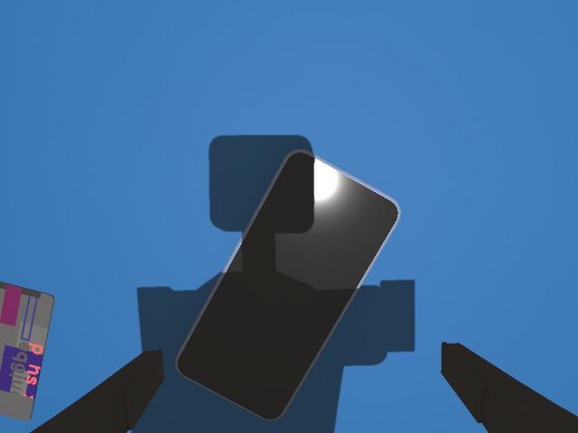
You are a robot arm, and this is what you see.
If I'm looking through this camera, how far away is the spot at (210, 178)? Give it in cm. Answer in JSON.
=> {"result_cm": 20.4}
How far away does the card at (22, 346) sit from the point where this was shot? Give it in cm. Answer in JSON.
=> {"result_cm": 21.6}
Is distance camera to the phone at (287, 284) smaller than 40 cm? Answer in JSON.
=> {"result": true}
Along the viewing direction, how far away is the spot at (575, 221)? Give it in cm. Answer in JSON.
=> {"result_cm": 20.2}
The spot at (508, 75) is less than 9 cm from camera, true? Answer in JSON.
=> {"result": false}
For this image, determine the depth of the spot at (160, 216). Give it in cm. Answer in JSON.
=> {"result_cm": 20.7}
